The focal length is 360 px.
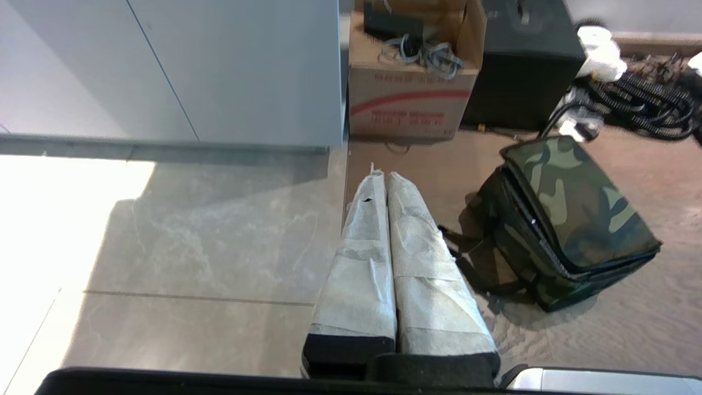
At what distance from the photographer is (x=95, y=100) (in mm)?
717

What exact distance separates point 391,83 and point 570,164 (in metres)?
0.423

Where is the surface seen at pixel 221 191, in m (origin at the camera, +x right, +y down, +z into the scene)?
(-0.346, -0.032, 0.864)

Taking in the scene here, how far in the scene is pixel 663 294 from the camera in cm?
75.4

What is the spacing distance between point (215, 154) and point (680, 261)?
3.755 feet

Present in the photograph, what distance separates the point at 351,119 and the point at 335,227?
0.985 feet

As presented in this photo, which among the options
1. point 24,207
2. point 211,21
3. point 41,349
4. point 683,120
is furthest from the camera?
point 683,120

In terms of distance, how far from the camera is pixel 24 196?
84.7cm

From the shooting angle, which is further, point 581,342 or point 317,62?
point 581,342

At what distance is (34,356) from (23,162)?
549 mm

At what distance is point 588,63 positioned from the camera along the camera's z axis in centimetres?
99.4

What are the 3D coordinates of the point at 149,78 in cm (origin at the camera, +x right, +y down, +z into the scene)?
(-40.7, -24.4, 66.3)

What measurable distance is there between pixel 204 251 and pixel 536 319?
2.354 feet

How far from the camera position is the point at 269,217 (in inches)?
32.59

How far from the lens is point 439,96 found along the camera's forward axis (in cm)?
85.1

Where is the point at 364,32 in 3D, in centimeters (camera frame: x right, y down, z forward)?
(1.0, -42.4, 86.1)

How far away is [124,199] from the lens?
0.843 meters

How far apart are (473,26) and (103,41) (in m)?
0.755

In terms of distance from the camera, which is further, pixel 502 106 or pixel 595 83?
pixel 595 83

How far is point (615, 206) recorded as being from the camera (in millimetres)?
667

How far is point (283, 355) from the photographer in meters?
0.658

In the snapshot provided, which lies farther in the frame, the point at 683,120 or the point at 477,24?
the point at 683,120

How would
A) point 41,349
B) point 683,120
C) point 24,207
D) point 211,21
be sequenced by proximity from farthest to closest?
1. point 683,120
2. point 24,207
3. point 41,349
4. point 211,21
